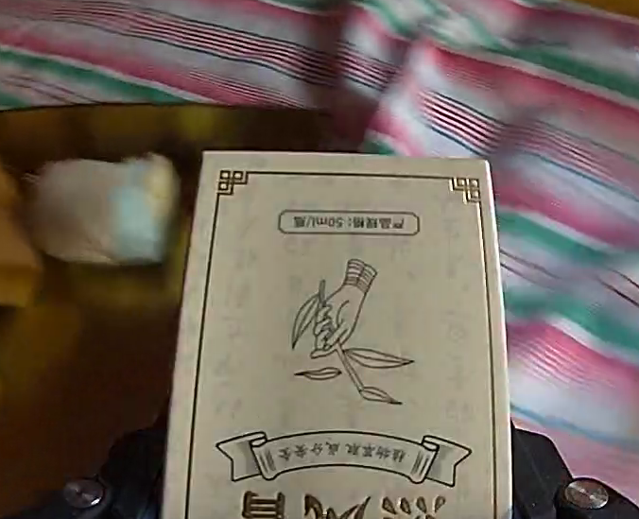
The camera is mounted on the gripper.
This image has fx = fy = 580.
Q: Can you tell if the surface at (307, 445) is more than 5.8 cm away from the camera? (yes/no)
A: yes
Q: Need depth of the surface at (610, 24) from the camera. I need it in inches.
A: About 15.5 in.
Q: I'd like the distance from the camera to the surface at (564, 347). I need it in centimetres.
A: 23.6 cm or so.
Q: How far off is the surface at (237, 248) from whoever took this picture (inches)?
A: It's about 3.8 in away.
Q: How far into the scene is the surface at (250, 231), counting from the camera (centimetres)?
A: About 9.7 cm.
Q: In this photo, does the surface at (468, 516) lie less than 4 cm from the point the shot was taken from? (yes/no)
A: no
